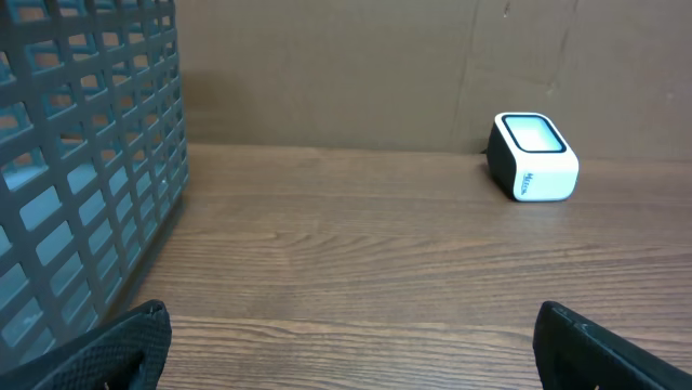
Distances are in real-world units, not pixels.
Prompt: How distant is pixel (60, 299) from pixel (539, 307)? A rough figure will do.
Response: 36 cm

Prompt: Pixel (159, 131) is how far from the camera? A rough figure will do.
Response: 32 cm

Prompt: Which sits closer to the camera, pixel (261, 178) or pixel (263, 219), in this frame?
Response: pixel (263, 219)

